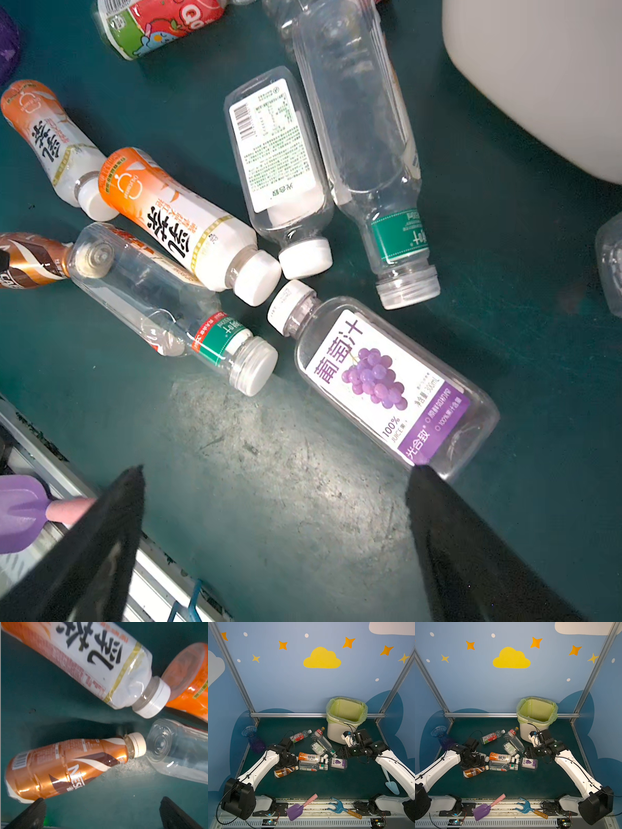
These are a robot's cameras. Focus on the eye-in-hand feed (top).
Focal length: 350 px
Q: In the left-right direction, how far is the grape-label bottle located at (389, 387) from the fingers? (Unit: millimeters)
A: 80 mm right
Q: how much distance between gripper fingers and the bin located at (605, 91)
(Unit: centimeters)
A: Roughly 23.7 cm
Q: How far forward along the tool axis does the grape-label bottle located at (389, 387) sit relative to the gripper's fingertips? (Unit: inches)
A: Roughly 4.4 in
